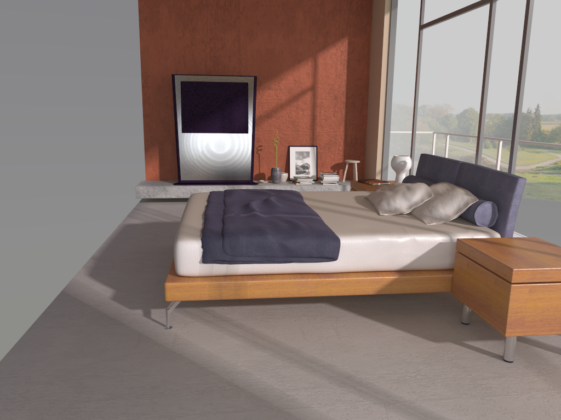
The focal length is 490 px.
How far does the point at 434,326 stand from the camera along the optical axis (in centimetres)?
317

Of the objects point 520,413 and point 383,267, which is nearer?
point 520,413

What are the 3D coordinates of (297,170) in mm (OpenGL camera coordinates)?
(265, 622, -7708)

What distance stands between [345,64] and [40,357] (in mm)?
6199

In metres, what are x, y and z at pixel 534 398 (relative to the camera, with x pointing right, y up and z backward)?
(1.25, -0.93, -2.38)

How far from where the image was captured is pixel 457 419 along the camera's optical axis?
221 cm

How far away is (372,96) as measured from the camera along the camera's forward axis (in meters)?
7.50

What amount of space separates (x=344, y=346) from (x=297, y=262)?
61 centimetres

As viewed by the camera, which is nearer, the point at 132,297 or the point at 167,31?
the point at 132,297

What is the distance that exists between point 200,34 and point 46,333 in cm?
540

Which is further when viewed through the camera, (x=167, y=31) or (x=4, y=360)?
(x=167, y=31)

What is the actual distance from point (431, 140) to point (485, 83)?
19.9m

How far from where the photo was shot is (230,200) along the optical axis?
4200 millimetres

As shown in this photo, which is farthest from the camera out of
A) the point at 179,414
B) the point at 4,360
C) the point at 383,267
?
the point at 383,267

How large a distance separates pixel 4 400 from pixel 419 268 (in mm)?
2515

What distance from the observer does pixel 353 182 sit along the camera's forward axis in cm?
563

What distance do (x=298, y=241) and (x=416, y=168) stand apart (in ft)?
72.6

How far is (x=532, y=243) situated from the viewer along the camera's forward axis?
3.08 meters

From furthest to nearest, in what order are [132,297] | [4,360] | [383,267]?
[132,297], [383,267], [4,360]

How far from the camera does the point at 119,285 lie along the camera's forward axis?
150 inches

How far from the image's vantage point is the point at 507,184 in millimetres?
3446

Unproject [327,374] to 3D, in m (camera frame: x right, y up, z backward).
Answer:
(0.25, -0.87, -2.57)

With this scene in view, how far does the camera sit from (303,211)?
383cm
